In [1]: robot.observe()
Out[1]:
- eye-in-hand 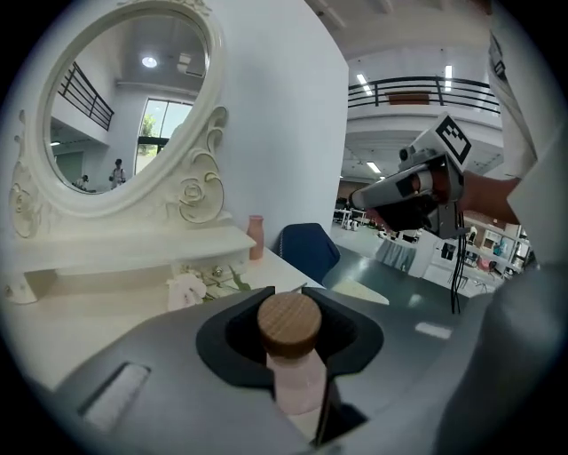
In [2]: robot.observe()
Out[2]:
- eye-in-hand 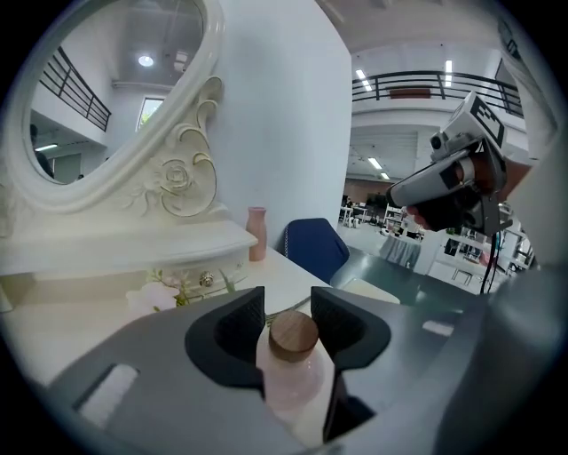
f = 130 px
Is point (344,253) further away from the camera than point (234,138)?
yep
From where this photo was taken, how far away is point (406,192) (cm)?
11.1 cm
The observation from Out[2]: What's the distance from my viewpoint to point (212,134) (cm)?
25.8 cm
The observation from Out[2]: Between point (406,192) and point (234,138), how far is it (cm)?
36.9 cm
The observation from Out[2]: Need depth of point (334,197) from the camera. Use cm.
71.0 cm
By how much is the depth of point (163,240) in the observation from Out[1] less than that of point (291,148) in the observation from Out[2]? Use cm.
19.4 cm
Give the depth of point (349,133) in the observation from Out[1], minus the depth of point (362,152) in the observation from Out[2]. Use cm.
-107.6 cm
